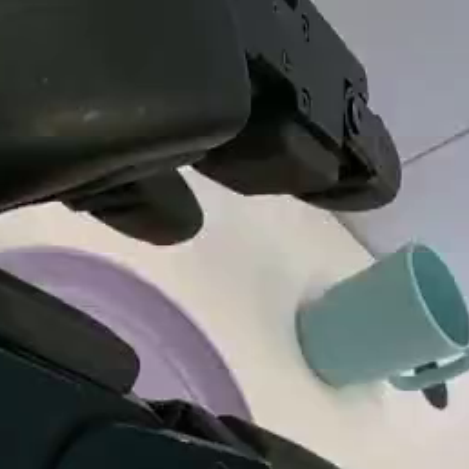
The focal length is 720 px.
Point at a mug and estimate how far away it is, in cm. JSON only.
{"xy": [393, 319], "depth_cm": 45.7}
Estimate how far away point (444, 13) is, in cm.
46.8
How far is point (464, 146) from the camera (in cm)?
54.8
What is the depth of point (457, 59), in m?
0.491
